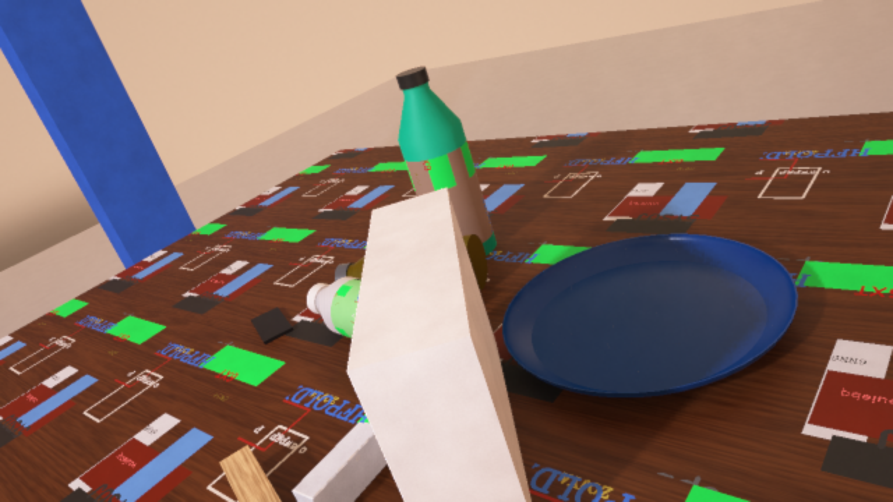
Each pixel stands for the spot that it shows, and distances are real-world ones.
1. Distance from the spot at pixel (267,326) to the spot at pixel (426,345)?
approx. 419 mm
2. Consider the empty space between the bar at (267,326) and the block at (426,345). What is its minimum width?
approx. 185 mm
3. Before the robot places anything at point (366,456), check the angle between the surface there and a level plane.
approx. 90 deg
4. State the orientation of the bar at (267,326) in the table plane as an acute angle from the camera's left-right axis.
approx. 62 deg
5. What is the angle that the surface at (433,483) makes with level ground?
approx. 90 deg
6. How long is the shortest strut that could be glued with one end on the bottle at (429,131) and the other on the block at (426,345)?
approx. 157 mm
